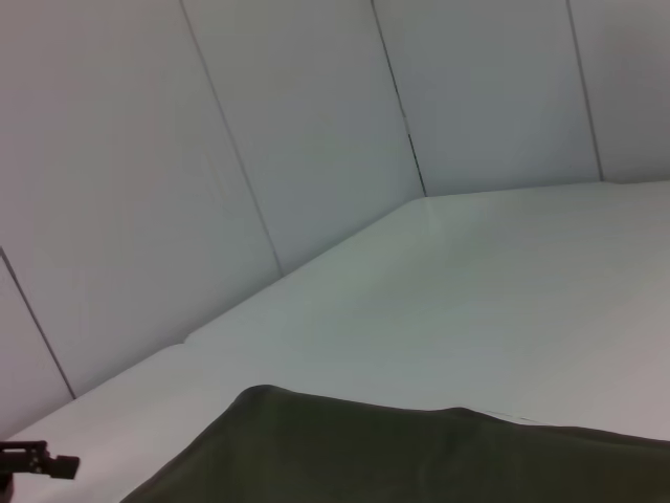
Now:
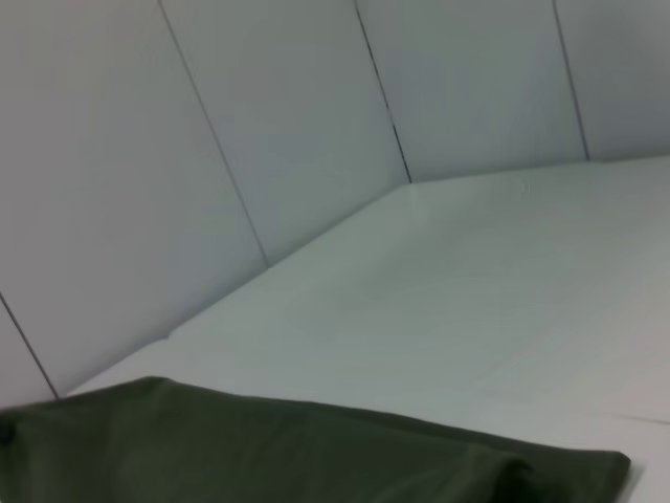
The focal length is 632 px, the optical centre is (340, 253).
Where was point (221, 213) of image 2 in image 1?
[238, 221]
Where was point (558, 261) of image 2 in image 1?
[568, 281]
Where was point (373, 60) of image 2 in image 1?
[391, 74]
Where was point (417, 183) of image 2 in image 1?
[432, 197]
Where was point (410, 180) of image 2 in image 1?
[425, 193]
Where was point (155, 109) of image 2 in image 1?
[178, 119]
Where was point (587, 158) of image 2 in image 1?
[601, 178]
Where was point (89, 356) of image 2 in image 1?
[106, 358]
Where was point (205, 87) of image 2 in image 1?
[227, 98]
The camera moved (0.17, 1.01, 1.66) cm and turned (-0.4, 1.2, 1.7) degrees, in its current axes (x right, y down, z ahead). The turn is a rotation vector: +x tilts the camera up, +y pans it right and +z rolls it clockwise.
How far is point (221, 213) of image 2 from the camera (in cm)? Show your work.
Same point in image 1: (238, 221)
Lens distortion: small
Corrected for the turn = (238, 221) rotated by (0.4, -1.2, -1.7) degrees = (223, 220)
Shift in y = 220 - 213 = 7 px, too small to triangulate
Depth ≈ 102.0 cm
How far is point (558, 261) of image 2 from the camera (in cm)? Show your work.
Same point in image 1: (568, 281)
Lens distortion: small
Corrected for the turn = (568, 281) rotated by (0.4, -1.2, -1.7) degrees = (554, 270)
Shift in y = 270 - 261 = 9 px, too small to triangulate
Depth ≈ 69.7 cm
